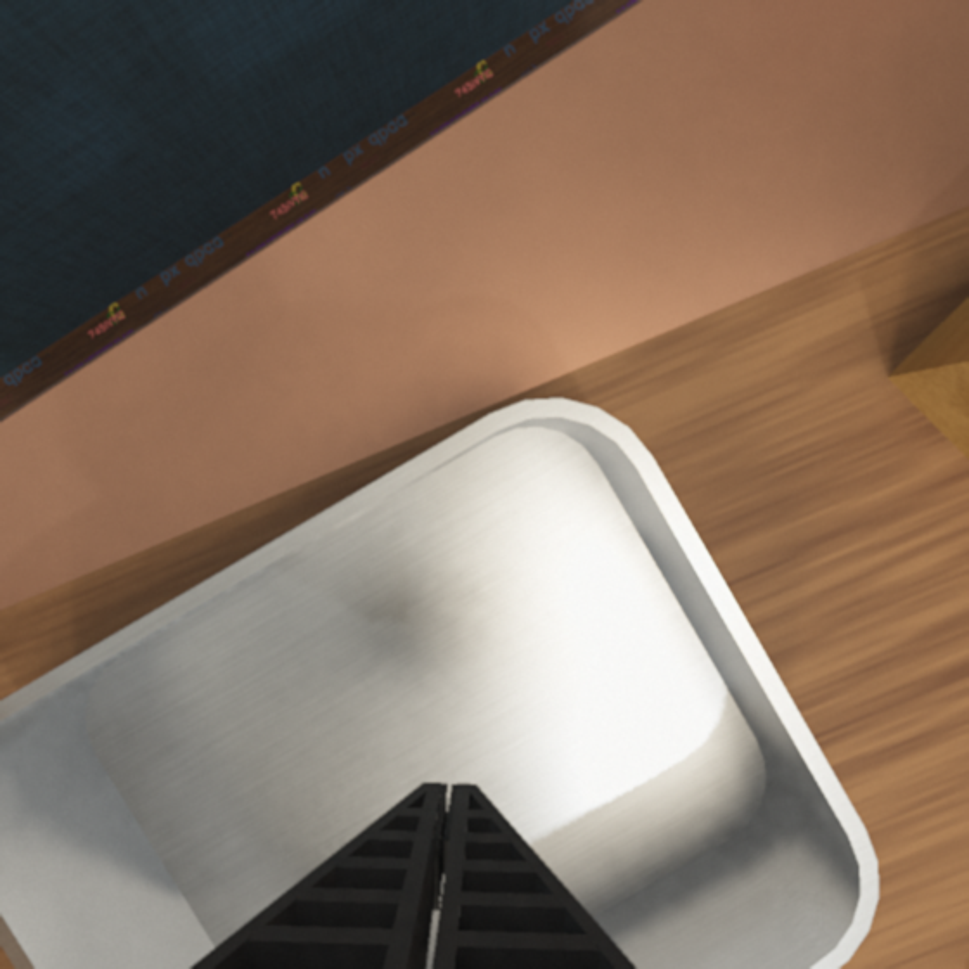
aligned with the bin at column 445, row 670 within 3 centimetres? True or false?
True
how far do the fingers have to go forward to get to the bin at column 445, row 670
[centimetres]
7.2 centimetres
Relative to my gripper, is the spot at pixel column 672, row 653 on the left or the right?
Right
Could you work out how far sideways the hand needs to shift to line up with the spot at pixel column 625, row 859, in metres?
Right 0.060 metres
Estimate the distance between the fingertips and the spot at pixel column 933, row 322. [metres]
0.235 metres
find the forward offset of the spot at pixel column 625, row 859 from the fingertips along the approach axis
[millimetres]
73 millimetres
